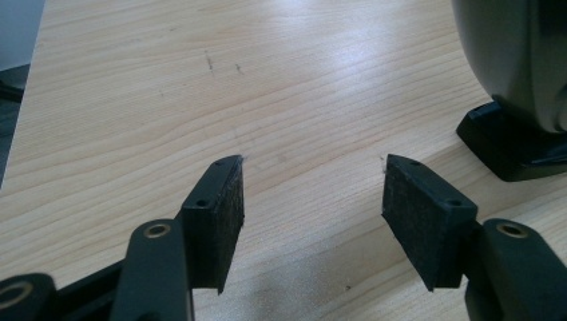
Let me know whether pixel (234, 39) is farther from the camera than 20 cm.
A) No
B) Yes
Answer: B
Pick the farther one: pixel (246, 100) or pixel (149, 191).
A) pixel (149, 191)
B) pixel (246, 100)
Answer: B
From the camera's point of view, which is nearer: pixel (403, 282) or pixel (405, 177)?
A) pixel (403, 282)
B) pixel (405, 177)
Answer: B
At what distance from the camera does pixel (252, 229) appear?
A) 6.5 cm
B) 15.4 cm
C) 23.7 cm
D) 10.0 cm
Answer: B
